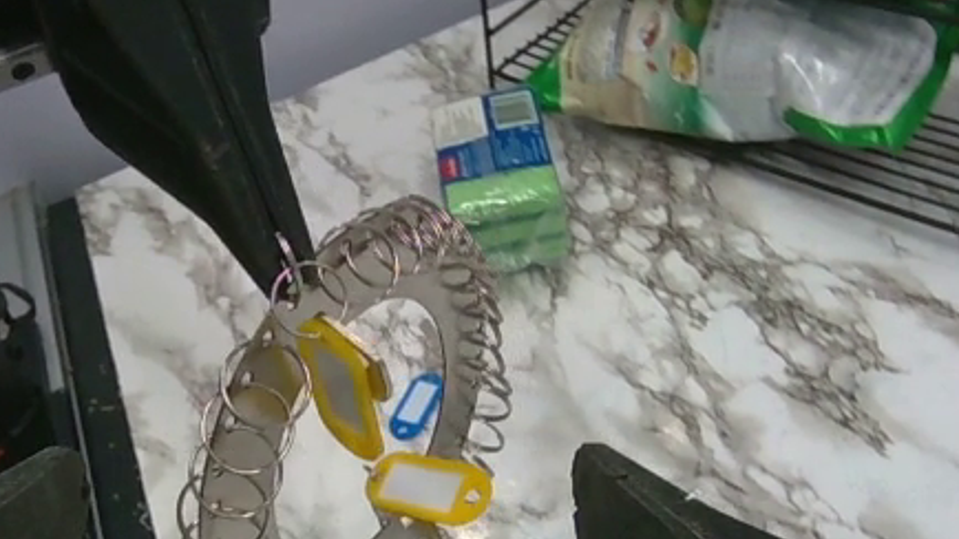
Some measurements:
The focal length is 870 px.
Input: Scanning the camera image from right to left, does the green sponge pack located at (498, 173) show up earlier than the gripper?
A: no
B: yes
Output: B
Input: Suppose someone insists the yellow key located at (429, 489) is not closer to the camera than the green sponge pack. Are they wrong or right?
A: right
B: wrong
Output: B
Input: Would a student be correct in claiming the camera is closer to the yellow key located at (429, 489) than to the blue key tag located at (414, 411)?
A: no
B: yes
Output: B
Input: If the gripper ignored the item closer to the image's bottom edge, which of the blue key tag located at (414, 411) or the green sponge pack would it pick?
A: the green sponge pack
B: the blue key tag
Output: A
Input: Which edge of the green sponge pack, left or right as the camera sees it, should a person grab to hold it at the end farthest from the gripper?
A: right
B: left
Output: A
